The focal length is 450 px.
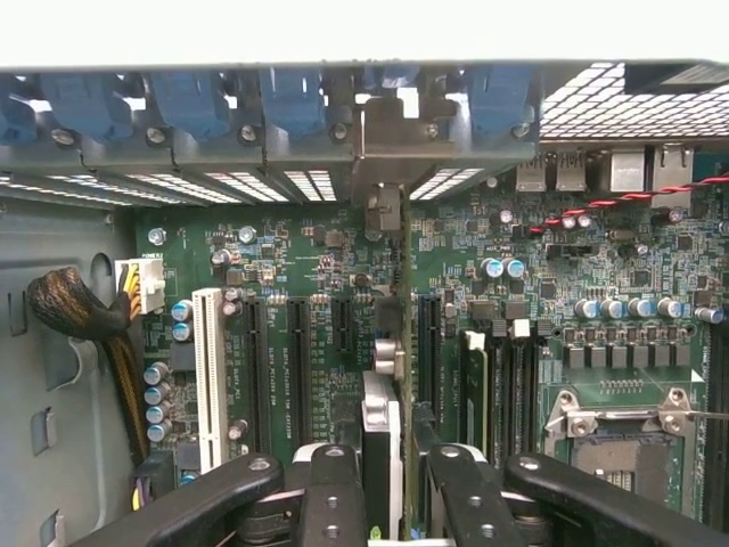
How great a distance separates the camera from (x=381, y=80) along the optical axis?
0.300 feet

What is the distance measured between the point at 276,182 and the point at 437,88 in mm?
58

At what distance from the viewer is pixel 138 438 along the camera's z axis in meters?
0.208

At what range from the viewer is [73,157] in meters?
0.099

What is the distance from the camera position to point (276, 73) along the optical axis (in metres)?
0.082

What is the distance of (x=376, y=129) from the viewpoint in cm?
9.9

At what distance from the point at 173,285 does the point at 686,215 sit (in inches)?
9.70

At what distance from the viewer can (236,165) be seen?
104 mm

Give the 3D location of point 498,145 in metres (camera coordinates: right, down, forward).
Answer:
(0.031, -0.030, 0.102)

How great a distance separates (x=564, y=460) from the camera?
219mm

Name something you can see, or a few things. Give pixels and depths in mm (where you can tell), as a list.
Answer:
- motherboard [309, 274]: 211 mm
- blue retaining clips [292, 103]: 87 mm
- gpu [407, 341]

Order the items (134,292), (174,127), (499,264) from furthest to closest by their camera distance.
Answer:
(499,264) → (134,292) → (174,127)

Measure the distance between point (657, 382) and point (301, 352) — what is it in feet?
0.574

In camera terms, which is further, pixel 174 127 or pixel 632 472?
pixel 632 472

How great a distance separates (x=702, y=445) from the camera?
22.1 cm

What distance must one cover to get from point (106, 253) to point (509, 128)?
177 mm

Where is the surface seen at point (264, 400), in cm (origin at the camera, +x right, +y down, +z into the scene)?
(-4.7, 5.7, 21.2)
